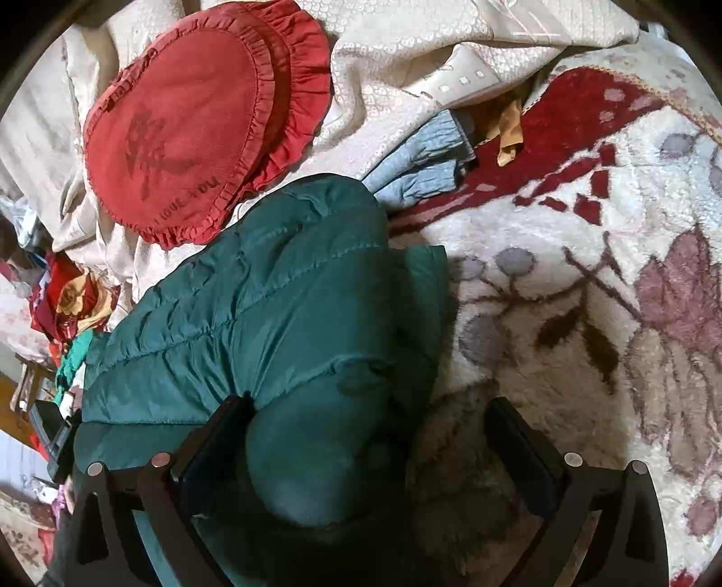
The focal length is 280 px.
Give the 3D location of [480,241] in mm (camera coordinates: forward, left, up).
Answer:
(161, -74, 50)

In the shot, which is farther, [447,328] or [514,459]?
[447,328]

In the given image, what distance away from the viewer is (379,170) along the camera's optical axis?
217 millimetres

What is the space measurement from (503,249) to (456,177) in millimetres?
101

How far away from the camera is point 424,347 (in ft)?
0.36

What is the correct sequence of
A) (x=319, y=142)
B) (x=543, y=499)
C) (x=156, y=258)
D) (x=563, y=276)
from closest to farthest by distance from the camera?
(x=543, y=499) → (x=563, y=276) → (x=319, y=142) → (x=156, y=258)

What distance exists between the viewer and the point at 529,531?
0.07 m

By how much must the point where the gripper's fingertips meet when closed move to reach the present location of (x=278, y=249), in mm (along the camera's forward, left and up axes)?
(3, 44, 72)

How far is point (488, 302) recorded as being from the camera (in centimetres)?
13.5

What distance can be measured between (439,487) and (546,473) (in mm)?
50

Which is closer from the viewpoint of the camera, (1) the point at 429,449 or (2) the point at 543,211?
(1) the point at 429,449

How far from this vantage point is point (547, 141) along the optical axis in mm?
177

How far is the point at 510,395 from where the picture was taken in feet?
0.34

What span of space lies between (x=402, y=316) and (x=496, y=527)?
95 millimetres

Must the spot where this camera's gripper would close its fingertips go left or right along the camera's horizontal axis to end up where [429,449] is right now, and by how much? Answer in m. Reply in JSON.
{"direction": "right", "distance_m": 0.027}

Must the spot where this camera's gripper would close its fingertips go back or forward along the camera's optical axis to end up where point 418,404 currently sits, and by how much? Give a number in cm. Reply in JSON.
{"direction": "back", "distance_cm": 2.4}

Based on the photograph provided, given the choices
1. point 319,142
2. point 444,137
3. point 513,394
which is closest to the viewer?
point 513,394

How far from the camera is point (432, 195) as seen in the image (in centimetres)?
21.7

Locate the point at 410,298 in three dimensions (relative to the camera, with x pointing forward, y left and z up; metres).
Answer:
(0.116, -0.020, 0.009)

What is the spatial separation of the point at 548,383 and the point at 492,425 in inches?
1.35

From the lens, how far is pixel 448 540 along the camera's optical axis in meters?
0.08

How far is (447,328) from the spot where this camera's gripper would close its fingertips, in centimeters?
5.2

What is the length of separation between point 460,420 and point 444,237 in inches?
4.71

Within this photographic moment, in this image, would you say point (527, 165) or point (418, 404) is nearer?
point (418, 404)

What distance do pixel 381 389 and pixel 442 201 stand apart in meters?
0.18

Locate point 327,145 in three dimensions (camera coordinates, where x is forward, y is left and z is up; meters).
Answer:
(0.283, 0.043, 0.207)

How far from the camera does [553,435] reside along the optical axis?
87 millimetres
